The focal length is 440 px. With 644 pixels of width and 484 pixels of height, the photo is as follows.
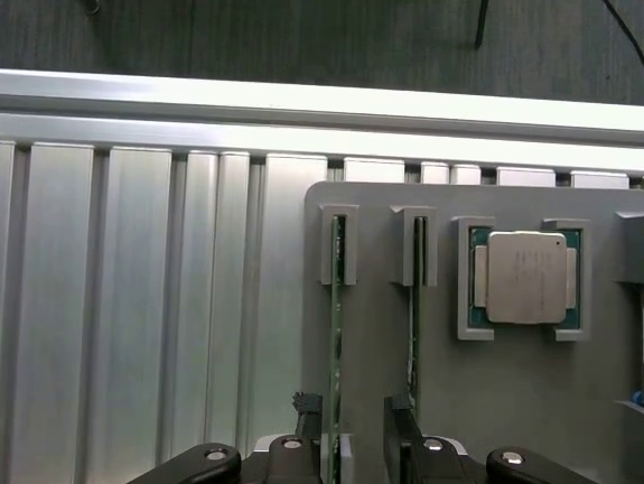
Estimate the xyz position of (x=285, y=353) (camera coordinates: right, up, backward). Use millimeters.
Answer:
(-18, -56, -221)

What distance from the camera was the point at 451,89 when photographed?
1.077 m

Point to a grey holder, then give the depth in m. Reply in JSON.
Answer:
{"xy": [512, 418], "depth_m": 0.215}

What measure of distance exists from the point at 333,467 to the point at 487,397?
0.272ft

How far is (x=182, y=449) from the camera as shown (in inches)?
8.70

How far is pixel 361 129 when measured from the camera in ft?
0.761

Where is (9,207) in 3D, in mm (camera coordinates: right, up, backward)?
(-158, 17, -224)

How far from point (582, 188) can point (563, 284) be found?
5.4 centimetres

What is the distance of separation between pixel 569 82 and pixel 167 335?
1199mm

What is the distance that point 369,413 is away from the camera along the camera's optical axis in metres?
0.213

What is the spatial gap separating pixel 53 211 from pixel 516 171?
0.782ft

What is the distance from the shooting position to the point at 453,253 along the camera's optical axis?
215 mm

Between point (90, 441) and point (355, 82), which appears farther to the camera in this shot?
point (355, 82)

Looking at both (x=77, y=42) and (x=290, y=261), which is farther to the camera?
(x=77, y=42)

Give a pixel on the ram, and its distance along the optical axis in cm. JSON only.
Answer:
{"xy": [337, 340], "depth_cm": 20.1}

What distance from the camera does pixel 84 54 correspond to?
3.475 ft

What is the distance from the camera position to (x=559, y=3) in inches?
43.21

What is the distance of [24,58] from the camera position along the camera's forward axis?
1059 millimetres

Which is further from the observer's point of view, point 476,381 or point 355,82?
point 355,82
